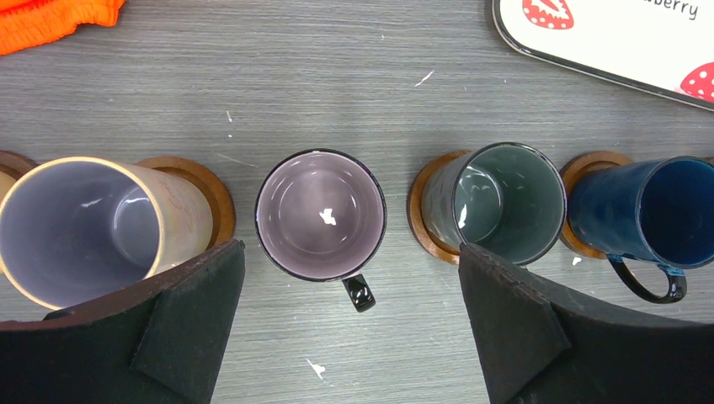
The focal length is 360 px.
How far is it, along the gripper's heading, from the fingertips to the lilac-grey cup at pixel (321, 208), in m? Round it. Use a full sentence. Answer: The remaining forward travel before the fingers are even with the lilac-grey cup at pixel (321, 208) is 0.13 m.
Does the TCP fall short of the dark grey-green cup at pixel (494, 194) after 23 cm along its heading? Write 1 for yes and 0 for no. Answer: 0
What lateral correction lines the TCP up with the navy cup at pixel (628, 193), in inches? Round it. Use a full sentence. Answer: The horizontal offset in the image from the tool tip to the navy cup at pixel (628, 193) is 9 in right.
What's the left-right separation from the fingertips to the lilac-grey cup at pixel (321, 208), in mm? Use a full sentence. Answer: Seen from the wrist camera, the lilac-grey cup at pixel (321, 208) is offset from the fingertips by 30 mm left.
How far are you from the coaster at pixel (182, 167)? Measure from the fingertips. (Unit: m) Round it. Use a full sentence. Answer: The distance from the fingertips to the coaster at pixel (182, 167) is 0.22 m.
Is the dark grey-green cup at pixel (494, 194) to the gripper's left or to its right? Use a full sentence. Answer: To reach the dark grey-green cup at pixel (494, 194), the hand has to go right.
